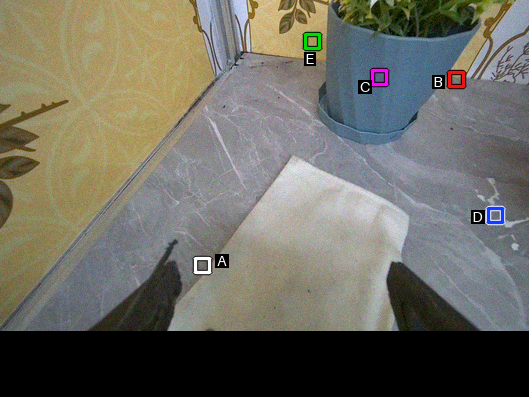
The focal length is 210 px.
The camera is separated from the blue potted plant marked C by 18 centimetres.
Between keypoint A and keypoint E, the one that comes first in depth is keypoint A.
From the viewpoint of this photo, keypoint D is 19 centimetres away.
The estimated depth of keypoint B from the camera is 33 centimetres.
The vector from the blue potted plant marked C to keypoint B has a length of 27 centimetres.
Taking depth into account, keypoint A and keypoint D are 27 centimetres apart.
